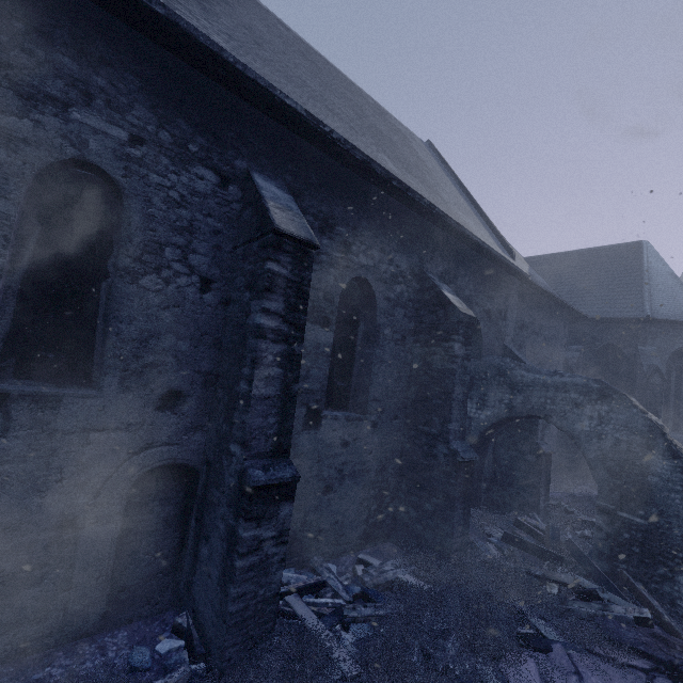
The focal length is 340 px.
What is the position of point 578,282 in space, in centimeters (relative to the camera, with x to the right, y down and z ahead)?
(1268, -316, 1823)

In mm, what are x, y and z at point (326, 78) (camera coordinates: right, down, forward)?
(-415, -7059, 9164)

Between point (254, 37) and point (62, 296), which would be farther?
point (254, 37)

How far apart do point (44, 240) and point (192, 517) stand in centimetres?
389

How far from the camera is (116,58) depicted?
4031 millimetres

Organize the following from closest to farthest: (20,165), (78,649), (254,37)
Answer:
(20,165) < (78,649) < (254,37)

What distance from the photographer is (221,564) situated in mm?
3834

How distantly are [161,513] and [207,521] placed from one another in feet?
2.22

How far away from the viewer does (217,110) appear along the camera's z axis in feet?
15.7

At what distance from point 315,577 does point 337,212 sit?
614 cm

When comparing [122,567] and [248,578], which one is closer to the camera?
[248,578]

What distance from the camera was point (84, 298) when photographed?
4.15 meters

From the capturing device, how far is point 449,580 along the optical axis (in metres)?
5.89

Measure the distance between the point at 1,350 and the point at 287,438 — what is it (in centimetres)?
325

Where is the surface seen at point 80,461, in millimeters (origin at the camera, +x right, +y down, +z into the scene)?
(-2979, 1371, 3898)

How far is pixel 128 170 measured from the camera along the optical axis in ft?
13.5

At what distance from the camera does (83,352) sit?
4.16m

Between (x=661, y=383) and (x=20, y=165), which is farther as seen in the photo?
(x=661, y=383)

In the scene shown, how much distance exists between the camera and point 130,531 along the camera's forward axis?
4.23 metres

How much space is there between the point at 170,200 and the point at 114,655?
5.38 meters

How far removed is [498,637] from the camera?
14.1ft

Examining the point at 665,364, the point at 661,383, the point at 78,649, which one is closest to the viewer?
the point at 78,649

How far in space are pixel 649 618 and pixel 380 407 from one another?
513 centimetres
